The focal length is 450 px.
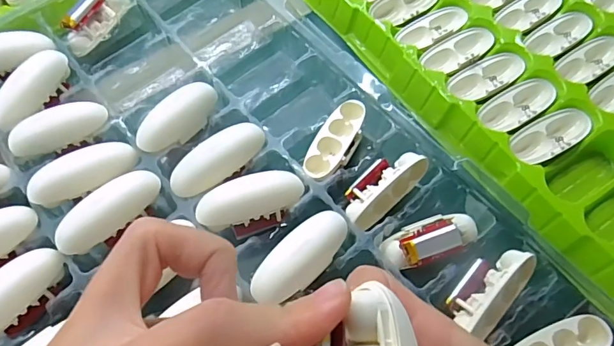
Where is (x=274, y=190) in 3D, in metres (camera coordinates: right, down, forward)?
(-0.020, 0.011, 0.284)

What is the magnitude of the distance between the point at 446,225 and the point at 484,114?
10.3 cm

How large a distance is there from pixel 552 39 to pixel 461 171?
157 millimetres

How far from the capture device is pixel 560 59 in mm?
340

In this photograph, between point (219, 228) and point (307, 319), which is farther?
point (219, 228)

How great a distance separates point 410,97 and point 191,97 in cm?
15.9

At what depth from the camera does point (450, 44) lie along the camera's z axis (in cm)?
34.5

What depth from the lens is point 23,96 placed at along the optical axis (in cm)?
32.0

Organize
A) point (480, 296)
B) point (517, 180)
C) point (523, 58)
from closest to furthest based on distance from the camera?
1. point (480, 296)
2. point (517, 180)
3. point (523, 58)

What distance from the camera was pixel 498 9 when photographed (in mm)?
365

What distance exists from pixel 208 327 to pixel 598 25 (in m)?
0.379

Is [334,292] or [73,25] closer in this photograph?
[334,292]

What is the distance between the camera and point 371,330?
0.426ft

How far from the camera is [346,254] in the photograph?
10.26 inches

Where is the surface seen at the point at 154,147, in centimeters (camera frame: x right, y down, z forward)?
(-10.1, -1.7, 29.7)

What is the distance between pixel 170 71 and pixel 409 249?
0.785ft

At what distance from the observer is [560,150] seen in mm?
295

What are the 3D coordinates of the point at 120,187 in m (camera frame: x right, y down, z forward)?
(-0.114, 0.009, 0.272)

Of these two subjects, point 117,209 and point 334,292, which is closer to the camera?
point 334,292

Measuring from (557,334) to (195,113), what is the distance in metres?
0.259

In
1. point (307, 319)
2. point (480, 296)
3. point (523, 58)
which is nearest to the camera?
point (307, 319)

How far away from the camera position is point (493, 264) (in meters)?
0.263

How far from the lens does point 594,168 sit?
0.312 metres
